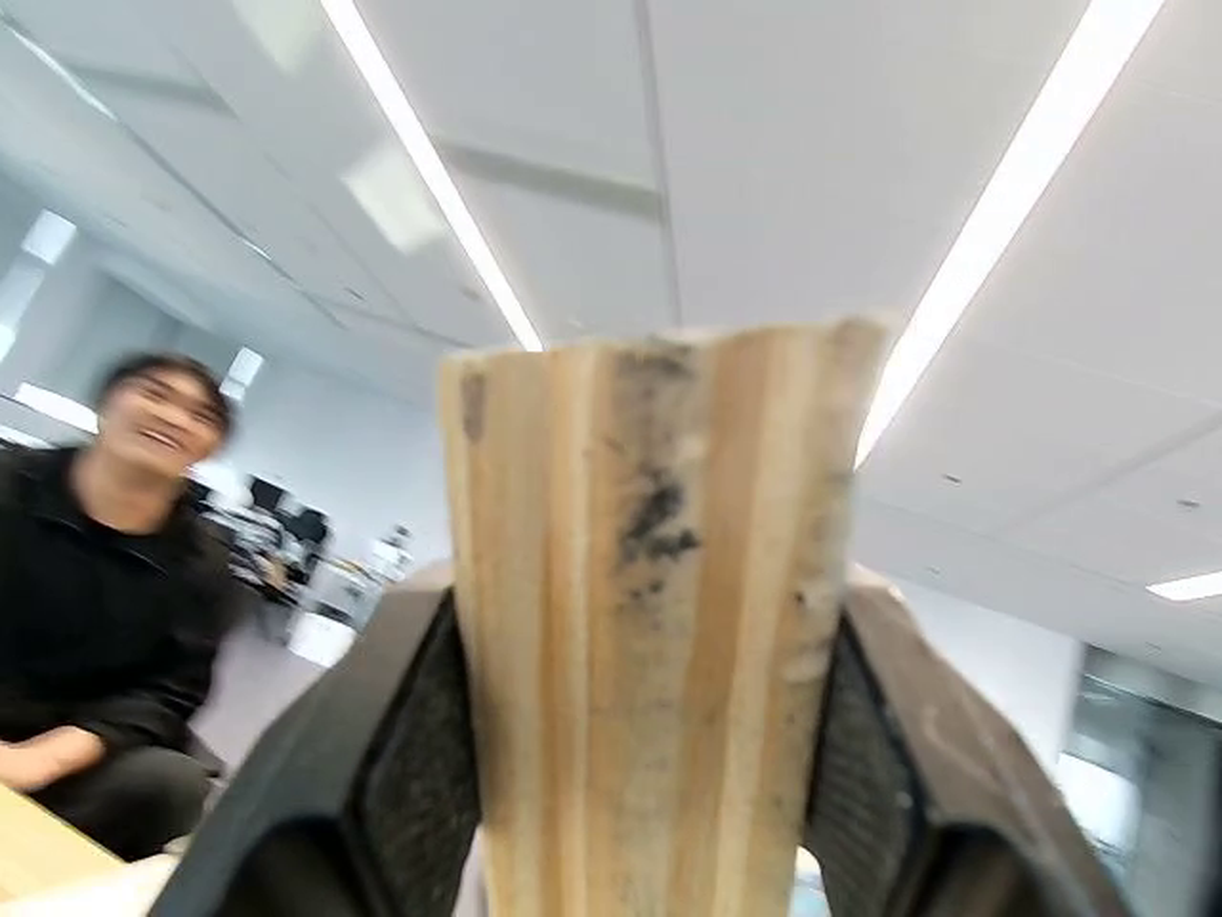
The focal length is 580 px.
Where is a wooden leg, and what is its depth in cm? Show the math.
Pixel: (652, 491)
Opposite edges: (466, 645), (836, 617)
Size in pixels = √((836 - 466)² + (645 - 617)²) = 371 px
Real size ≈ 4.4 cm
Depth = focal length · real size / size in pixels = 580 · 4.4 / 371 = 6.9 cm
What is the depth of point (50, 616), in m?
0.908
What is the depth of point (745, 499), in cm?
6.3
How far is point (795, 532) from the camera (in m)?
0.063
